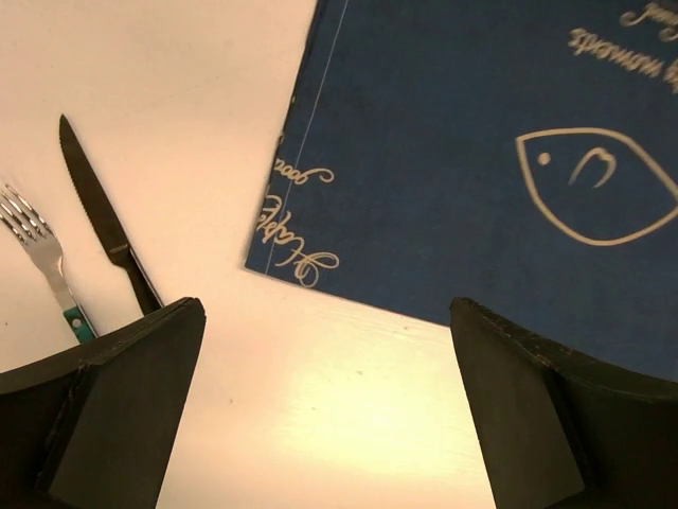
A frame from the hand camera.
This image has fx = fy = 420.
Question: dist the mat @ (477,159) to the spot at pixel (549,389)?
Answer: 31.8 cm

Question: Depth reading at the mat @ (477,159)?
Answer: 36.6 cm

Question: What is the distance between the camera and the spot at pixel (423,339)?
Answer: 37.3 cm

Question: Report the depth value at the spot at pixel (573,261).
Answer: 39.0 cm

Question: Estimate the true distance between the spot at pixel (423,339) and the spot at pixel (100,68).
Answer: 34.3 cm

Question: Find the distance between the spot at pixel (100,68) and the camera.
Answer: 31.3 cm

